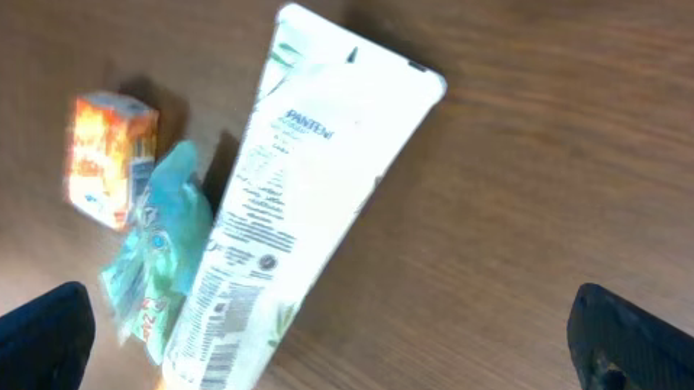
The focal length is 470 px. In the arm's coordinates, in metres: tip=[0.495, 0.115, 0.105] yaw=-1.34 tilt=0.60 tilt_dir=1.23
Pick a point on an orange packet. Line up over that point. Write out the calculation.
Orange packet: at (115, 122)
Where the gripper would land: (467, 191)
Offset right in the image ≈ -0.201 m
Offset up in the image ≈ 0.020 m
Image right, in the arm's axes = (cos(yaw), sin(yaw)) = (cos(-1.34), sin(-1.34)) = (0.229, -0.973)
Image up, in the arm's axes = (-sin(yaw), cos(yaw)) = (0.973, 0.229)
Move = offset right · image right + offset up · image up = -0.201 · (0.229, -0.973) + 0.020 · (0.973, 0.229) = (-0.027, 0.200) m
New position = tip + move = (0.495, 0.115) + (-0.027, 0.200) = (0.468, 0.315) m
Distance to move = √((-0.027)² + 0.200²) = 0.202 m
Lined up already (within 0.02 m)? 0.202 ≥ 0.02, so no
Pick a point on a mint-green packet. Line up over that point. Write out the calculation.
Mint-green packet: at (147, 277)
Where the gripper would land: (467, 191)
Offset right in the image ≈ -0.154 m
Offset up in the image ≈ -0.057 m
Image right, in the arm's axes = (cos(yaw), sin(yaw)) = (cos(-1.34), sin(-1.34)) = (0.229, -0.973)
Image up, in the arm's axes = (-sin(yaw), cos(yaw)) = (0.973, 0.229)
Move = offset right · image right + offset up · image up = -0.154 · (0.229, -0.973) + (-0.057) · (0.973, 0.229) = (-0.091, 0.137) m
New position = tip + move = (0.495, 0.115) + (-0.091, 0.137) = (0.404, 0.252) m
Distance to move = √((-0.091)² + 0.137²) = 0.164 m
Lined up already (within 0.02 m)? 0.164 ≥ 0.02, so no
